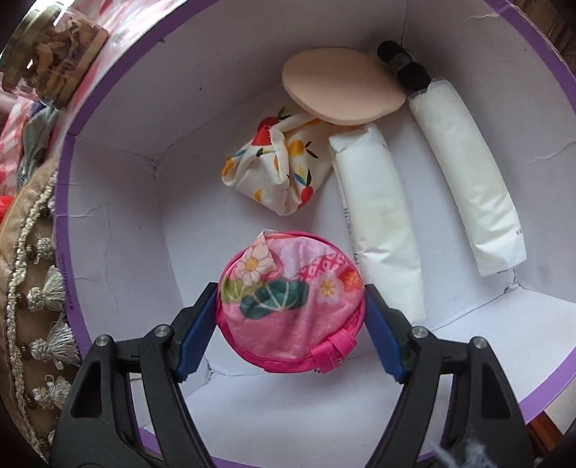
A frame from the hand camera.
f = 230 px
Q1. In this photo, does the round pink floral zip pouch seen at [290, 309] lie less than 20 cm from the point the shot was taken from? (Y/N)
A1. Y

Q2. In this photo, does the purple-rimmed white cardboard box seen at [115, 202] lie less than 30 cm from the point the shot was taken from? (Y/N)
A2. Y

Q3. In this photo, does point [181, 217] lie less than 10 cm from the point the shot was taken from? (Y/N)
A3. N

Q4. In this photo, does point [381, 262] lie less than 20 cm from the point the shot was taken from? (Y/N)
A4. Y

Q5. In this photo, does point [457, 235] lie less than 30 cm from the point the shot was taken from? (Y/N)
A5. Y

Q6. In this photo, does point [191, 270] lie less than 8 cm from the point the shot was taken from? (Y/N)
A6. N

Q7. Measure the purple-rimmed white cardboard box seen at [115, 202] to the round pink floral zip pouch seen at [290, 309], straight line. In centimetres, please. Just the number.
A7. 18.0

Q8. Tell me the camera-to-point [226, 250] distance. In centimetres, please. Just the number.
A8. 18.3

